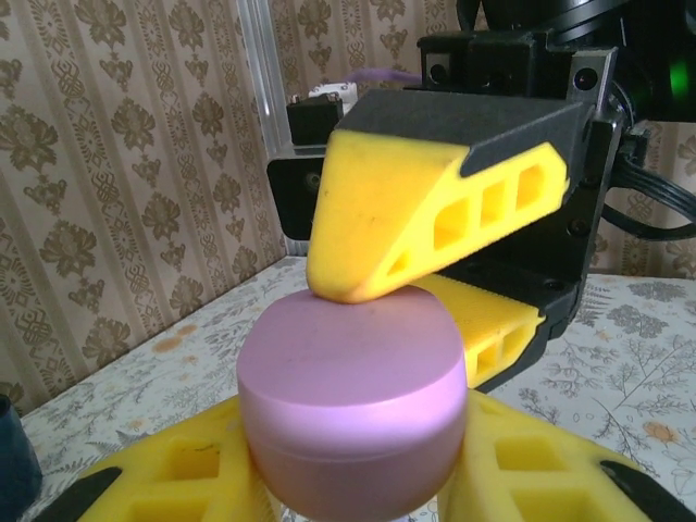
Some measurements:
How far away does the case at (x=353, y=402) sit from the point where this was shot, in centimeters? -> around 5.7 centimeters
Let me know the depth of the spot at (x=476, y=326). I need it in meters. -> around 0.121 meters
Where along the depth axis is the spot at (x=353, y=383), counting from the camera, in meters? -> around 0.061 meters
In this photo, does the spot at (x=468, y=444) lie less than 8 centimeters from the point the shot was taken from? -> yes
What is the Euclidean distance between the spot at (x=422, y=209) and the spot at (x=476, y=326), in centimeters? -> around 5.5 centimeters
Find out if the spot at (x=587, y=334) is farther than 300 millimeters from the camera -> yes
